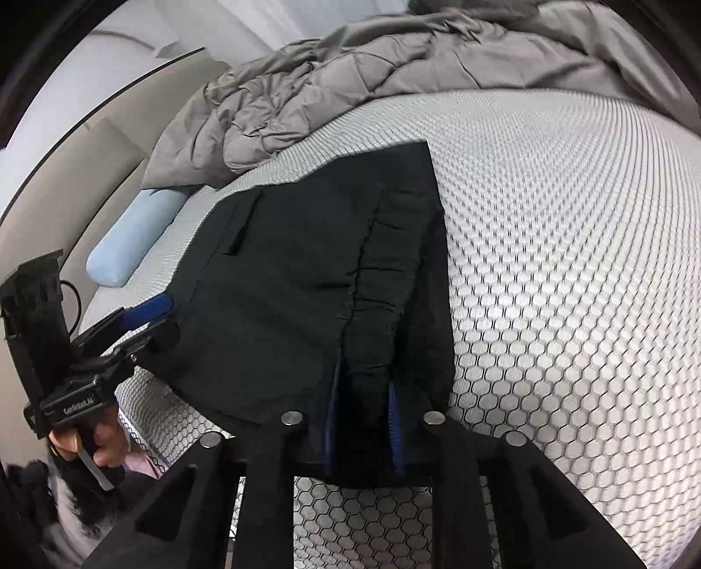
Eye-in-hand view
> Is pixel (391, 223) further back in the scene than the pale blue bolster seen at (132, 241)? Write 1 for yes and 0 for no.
0
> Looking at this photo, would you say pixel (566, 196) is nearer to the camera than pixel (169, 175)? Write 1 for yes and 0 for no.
1
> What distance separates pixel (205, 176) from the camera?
roughly 60.3cm
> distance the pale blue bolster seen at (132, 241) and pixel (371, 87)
roughly 76.9cm
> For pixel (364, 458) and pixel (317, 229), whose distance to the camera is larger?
pixel (317, 229)
